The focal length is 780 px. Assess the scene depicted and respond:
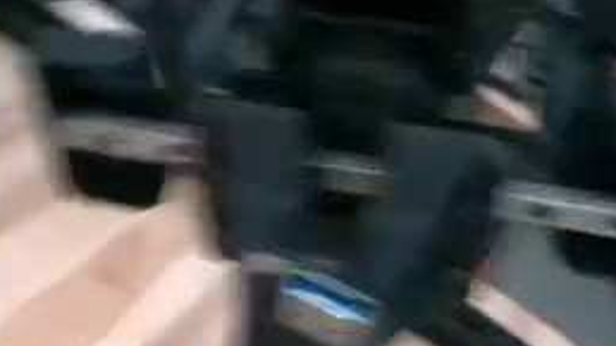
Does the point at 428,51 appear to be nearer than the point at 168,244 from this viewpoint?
Yes

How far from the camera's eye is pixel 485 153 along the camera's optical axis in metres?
0.180

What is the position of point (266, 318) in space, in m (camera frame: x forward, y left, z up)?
(0.159, 0.009, -0.030)

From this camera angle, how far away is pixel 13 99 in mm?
583

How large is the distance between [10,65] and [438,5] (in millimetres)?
507

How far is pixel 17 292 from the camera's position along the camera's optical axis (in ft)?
1.370

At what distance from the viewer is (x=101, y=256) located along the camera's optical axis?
1.590 ft

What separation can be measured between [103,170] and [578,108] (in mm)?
136

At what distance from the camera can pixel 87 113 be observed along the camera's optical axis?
21.6cm

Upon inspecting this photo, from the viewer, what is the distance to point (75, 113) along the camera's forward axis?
21.6 cm

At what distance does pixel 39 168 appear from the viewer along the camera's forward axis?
1.735 feet

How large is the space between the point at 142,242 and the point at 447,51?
1.189 feet

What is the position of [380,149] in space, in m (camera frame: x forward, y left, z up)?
(0.198, -0.018, 0.006)

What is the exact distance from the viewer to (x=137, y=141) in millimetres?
216

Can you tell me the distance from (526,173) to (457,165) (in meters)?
0.029

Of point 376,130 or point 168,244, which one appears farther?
point 168,244

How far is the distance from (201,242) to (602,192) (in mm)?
402

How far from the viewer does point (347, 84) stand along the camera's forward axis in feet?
0.668

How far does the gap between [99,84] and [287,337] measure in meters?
0.086

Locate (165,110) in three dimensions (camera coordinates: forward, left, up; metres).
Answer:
(0.217, 0.039, 0.017)
